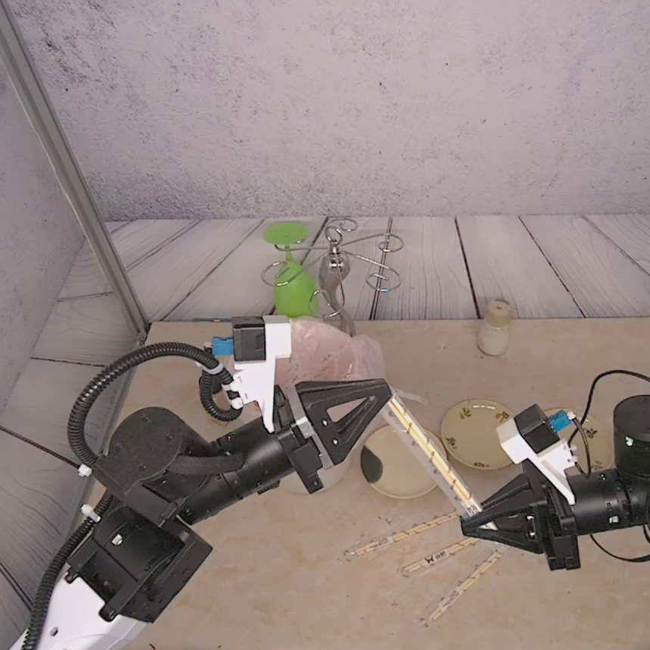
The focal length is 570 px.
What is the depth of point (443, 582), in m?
0.878
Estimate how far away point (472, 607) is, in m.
0.851
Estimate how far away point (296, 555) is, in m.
0.908
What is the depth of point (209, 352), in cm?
45.5
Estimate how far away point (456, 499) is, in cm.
55.7
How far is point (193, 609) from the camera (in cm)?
85.6
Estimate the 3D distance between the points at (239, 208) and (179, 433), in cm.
75.3
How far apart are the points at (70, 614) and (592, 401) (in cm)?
44.9
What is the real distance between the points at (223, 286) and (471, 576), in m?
0.746
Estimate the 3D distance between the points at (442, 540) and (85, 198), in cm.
85.6
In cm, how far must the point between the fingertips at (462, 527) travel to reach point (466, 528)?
0.7
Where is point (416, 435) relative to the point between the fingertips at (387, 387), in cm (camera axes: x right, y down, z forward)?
2.7, 4.5, 1.6
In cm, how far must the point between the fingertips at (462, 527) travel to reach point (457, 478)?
5.8
